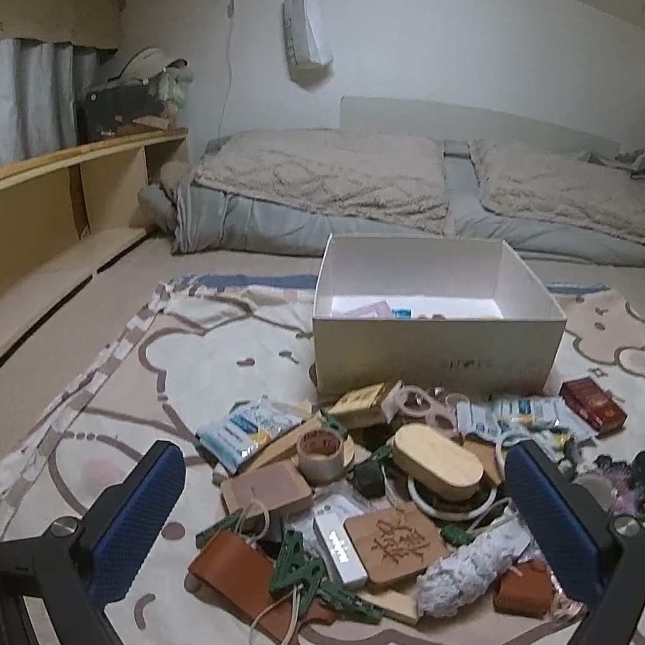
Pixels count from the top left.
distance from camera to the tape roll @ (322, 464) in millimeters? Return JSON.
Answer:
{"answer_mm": 330}
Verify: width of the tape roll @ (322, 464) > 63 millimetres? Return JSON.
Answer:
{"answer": false}
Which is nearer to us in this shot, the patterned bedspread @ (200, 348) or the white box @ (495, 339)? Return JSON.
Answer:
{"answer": "white box"}
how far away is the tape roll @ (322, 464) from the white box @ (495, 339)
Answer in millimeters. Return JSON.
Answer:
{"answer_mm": 240}
